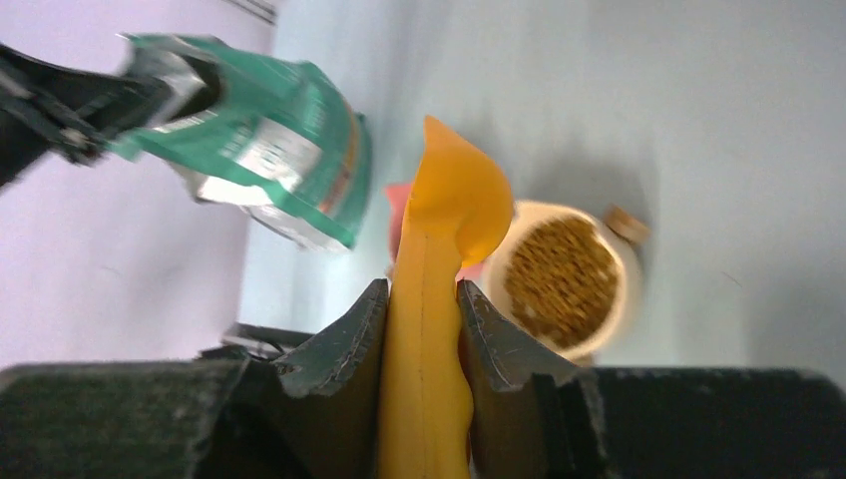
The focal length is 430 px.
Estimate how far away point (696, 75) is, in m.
0.347
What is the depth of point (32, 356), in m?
0.679
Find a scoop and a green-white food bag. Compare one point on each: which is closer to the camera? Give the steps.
Scoop: pixel (459, 209), depth ≈ 17.3 cm
Green-white food bag: pixel (262, 144), depth ≈ 37.3 cm
Depths: 17.3 < 37.3
Answer: scoop
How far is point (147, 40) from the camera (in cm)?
33.5
